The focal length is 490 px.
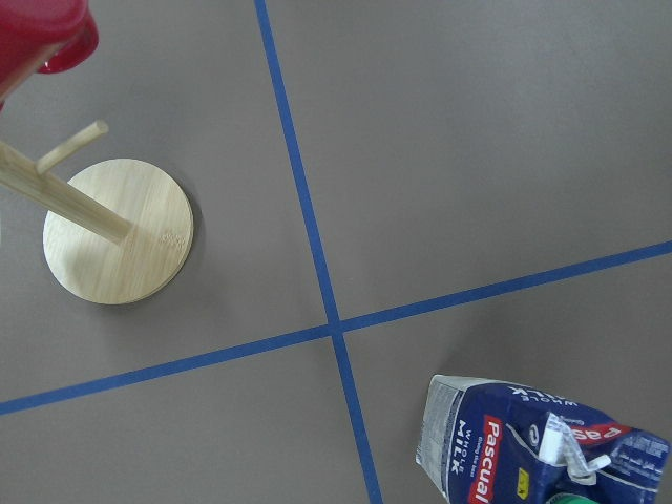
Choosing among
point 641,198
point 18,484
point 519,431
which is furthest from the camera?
point 641,198

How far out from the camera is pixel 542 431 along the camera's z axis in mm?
209

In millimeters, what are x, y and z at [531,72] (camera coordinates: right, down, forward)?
(182, -170, 455)

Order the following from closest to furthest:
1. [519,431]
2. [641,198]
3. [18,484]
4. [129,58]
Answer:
[519,431] → [18,484] → [641,198] → [129,58]

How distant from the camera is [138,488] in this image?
1.281 feet

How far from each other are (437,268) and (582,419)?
0.187m

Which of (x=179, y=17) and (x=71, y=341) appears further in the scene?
(x=179, y=17)

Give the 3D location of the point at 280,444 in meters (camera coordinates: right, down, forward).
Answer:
(-0.045, 0.154, 0.396)

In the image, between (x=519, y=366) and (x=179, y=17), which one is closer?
(x=519, y=366)

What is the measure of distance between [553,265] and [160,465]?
0.368m

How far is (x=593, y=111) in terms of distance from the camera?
0.448 m

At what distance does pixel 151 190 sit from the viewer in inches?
16.71

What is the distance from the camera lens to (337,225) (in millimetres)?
429

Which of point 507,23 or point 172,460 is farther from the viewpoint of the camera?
point 507,23

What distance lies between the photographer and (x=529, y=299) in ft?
1.364

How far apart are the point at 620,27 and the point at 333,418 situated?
1.473ft

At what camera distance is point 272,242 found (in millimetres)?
427

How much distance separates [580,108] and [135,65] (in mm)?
416

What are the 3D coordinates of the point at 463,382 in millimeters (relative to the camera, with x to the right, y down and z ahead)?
(86, 86, 329)

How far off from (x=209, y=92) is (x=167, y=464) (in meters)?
0.326

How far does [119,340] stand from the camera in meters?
0.412

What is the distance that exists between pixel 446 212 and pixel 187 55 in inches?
11.19

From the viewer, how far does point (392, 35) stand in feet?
1.522
